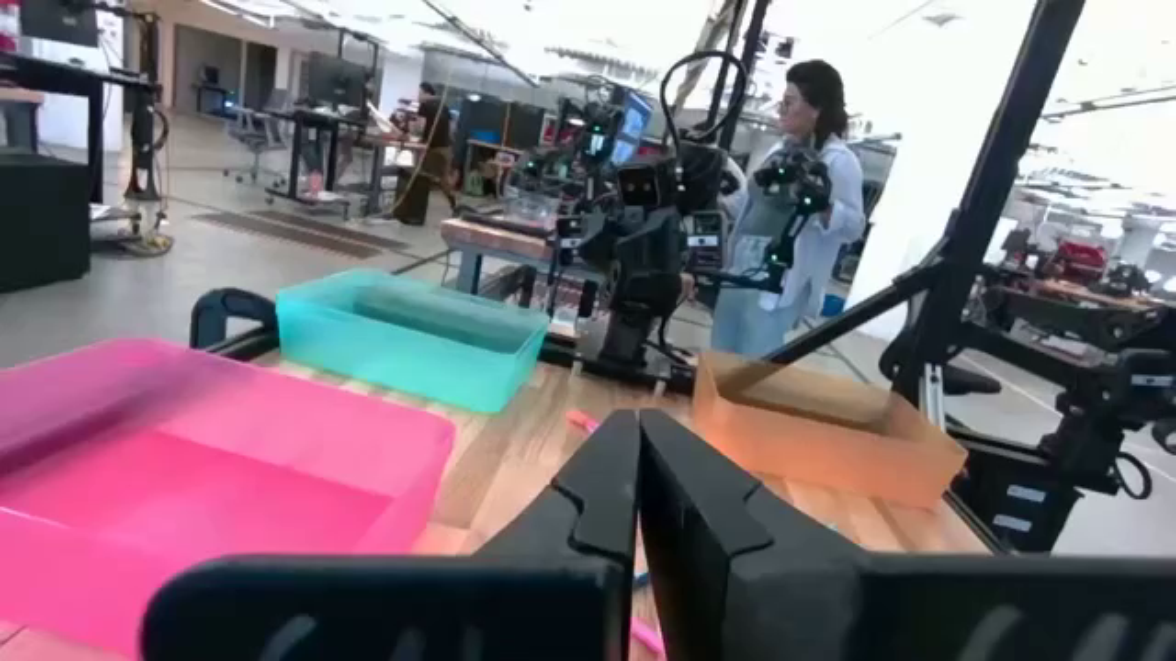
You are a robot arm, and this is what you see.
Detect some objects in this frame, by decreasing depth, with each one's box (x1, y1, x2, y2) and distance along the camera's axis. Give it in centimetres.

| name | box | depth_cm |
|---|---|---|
| office chair | [222, 88, 288, 187] | 502.7 |
| black desk | [257, 108, 366, 204] | 474.1 |
| computer monitor | [309, 53, 368, 108] | 461.0 |
| black desk | [0, 53, 158, 204] | 344.6 |
| teal plastic bin | [277, 270, 549, 413] | 57.4 |
| orange plastic bin | [693, 353, 967, 509] | 56.9 |
| pink plastic bin | [0, 340, 454, 655] | 38.7 |

